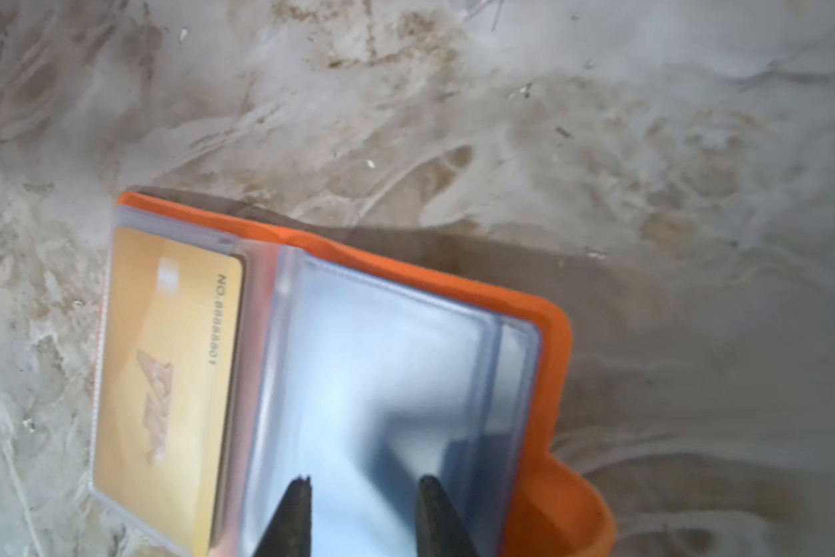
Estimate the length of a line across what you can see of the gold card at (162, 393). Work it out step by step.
Actual span ≈ 8.5 cm
Endpoints: (147, 524), (180, 242)
Apparent span = √((180 - 147)² + (524 - 242)²) = 284 px
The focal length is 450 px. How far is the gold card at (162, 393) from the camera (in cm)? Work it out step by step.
Distance from the camera = focal length × actual span / apparent span = 450 × 8.5 / 284 = 13.5 cm
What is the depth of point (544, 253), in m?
0.105
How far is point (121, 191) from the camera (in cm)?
15.6
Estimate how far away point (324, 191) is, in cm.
12.6
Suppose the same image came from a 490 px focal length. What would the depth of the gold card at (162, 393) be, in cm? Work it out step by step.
Distance from the camera = focal length × actual span / apparent span = 490 × 8.5 / 284 = 14.7 cm
